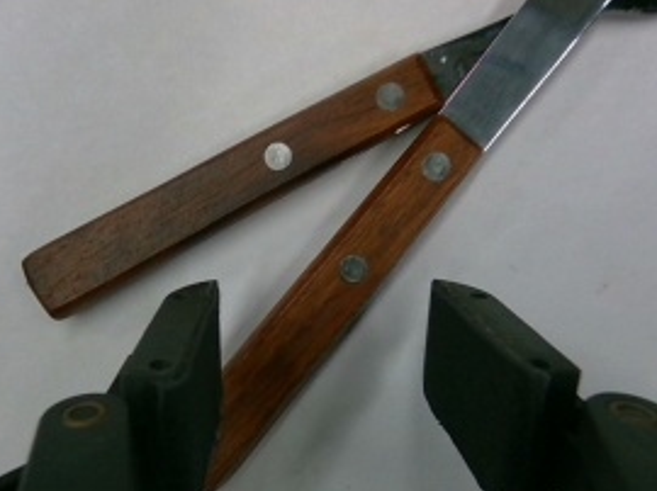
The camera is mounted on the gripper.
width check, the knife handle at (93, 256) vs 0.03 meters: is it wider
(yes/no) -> No
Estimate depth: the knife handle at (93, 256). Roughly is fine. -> 0.12 meters
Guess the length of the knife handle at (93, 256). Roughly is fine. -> 0.10 meters
